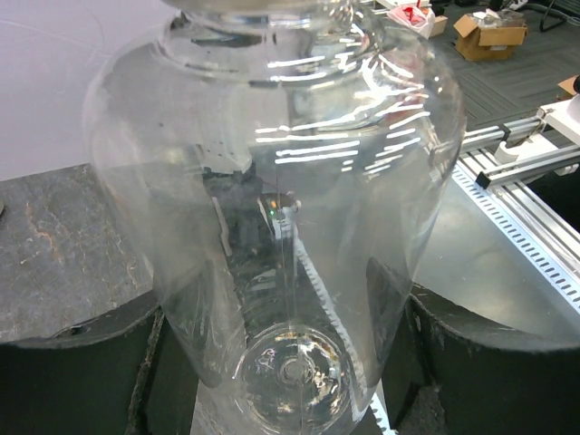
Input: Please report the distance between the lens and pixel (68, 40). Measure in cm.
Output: 61.7 cm
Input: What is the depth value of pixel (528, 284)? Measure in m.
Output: 0.558 m
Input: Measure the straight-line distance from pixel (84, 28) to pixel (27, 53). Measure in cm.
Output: 10.6 cm
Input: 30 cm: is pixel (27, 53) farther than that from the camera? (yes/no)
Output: yes
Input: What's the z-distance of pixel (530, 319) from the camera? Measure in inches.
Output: 20.4 in
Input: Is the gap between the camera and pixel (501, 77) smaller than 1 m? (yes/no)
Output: no
